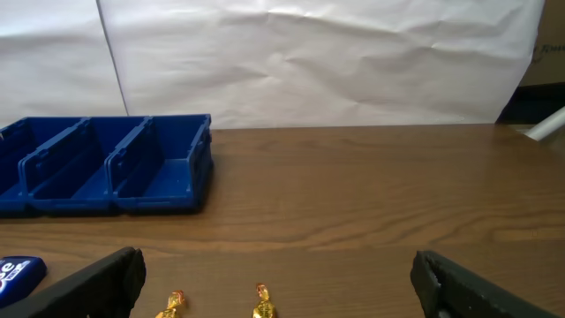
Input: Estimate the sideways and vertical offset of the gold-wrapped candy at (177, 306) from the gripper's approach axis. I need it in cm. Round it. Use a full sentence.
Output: The alignment correction needed for the gold-wrapped candy at (177, 306) in the gripper's own frame is 10 cm left and 17 cm down.
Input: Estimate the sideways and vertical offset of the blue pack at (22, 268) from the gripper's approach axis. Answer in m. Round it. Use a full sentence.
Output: To line the gripper up with the blue pack at (22, 268) in its own frame, it should move 0.25 m left and 0.15 m down.
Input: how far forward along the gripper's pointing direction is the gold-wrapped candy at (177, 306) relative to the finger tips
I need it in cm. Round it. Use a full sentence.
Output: Moving straight along its axis, the tool tip reaches the level of the gold-wrapped candy at (177, 306) after 9 cm.
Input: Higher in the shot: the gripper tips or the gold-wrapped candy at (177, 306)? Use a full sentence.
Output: The gripper tips are higher in the shot.
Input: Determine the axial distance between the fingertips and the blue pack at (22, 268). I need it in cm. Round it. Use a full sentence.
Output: The fingertips would draw even with the blue pack at (22, 268) after a forward move of 11 cm.
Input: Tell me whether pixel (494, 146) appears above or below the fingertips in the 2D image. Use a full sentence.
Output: Pixel (494, 146) appears above the fingertips in the 2D image.
